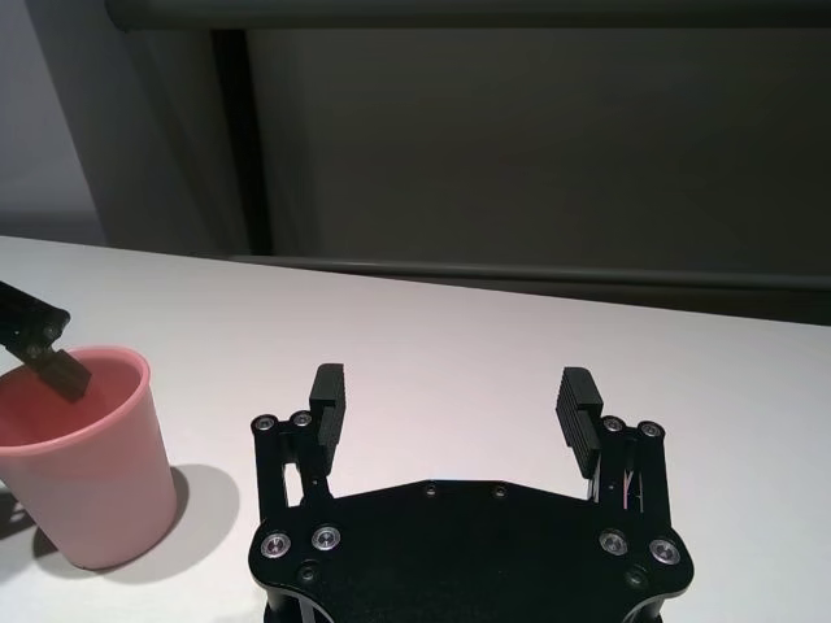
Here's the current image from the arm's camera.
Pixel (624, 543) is 12.5 centimeters above the work surface.
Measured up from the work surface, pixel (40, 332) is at 10.9 centimeters.
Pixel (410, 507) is 12.6 centimeters above the work surface.
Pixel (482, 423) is 0.0 centimeters above the work surface.
